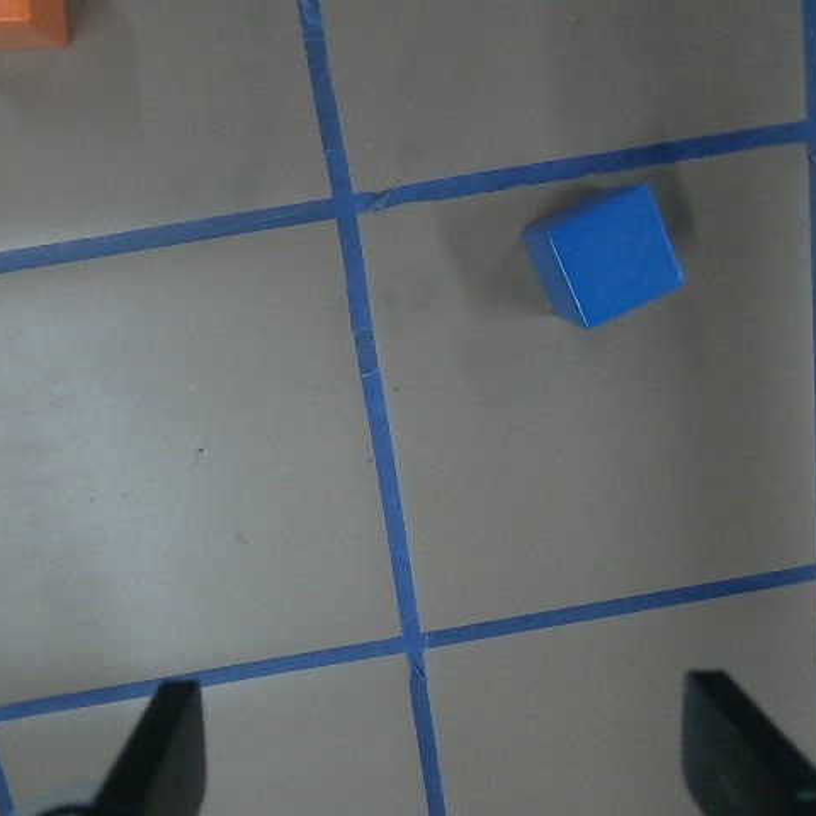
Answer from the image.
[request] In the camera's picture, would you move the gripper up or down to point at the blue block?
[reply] up
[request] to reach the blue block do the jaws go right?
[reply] yes
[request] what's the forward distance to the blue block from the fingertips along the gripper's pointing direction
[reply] 20.0 cm
